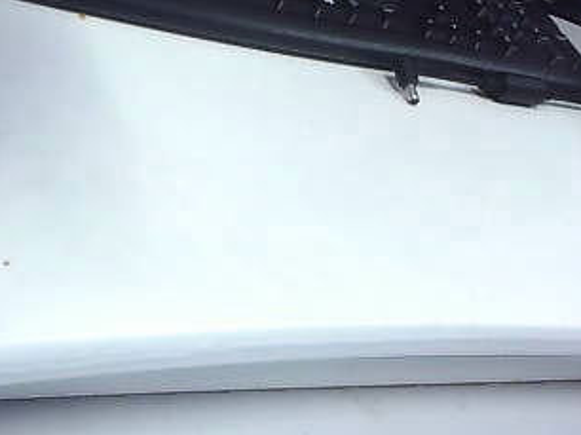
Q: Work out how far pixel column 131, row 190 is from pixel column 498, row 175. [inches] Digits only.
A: 8
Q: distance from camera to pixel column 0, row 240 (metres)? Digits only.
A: 0.23
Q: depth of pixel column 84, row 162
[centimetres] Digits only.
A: 28
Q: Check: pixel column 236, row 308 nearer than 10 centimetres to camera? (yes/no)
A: no
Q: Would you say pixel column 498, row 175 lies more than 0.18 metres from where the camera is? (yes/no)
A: yes
